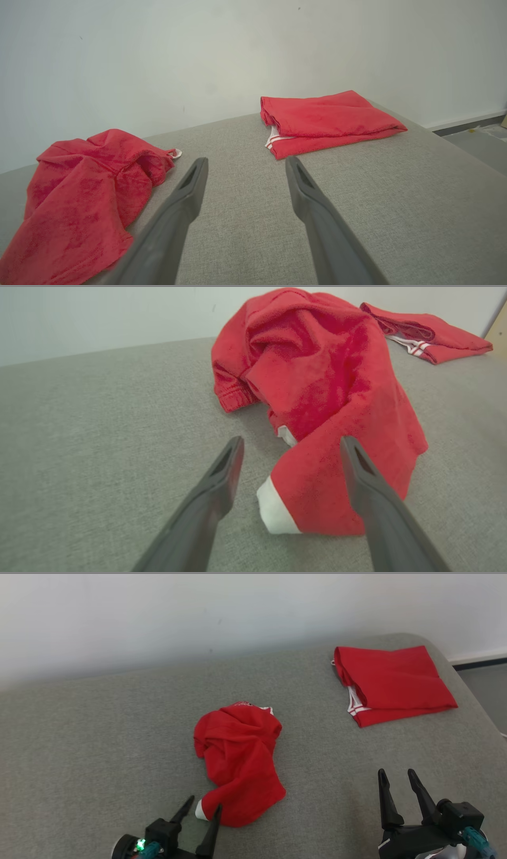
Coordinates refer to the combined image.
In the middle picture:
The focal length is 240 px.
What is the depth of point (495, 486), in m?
0.203
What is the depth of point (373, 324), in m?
0.169
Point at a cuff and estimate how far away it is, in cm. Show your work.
Location: (273, 505)
Opposite edges: (259, 486), (285, 533)
Apparent span = √((285 − 259)² + (533 − 486)²) = 54 px
True span ≈ 2.9 cm
Depth = focal length × true span ÷ apparent span = 240 × 2.9 ÷ 54 = 12.9 cm
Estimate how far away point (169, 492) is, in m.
0.155
